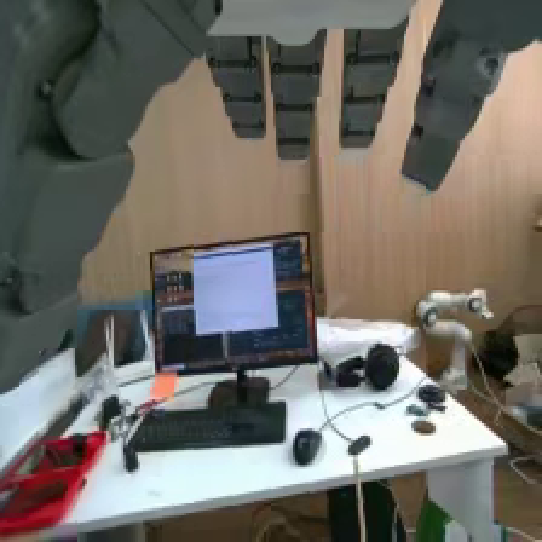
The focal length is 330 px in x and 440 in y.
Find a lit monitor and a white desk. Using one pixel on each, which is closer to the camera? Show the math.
Lit monitor: at (238, 296), depth ~ 109.6 cm
White desk: at (289, 485), depth ~ 73.6 cm
Depths: 73.6 < 109.6
Answer: white desk
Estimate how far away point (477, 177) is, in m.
2.71
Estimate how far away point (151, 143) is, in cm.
260.0
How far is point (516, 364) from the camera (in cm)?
251.8
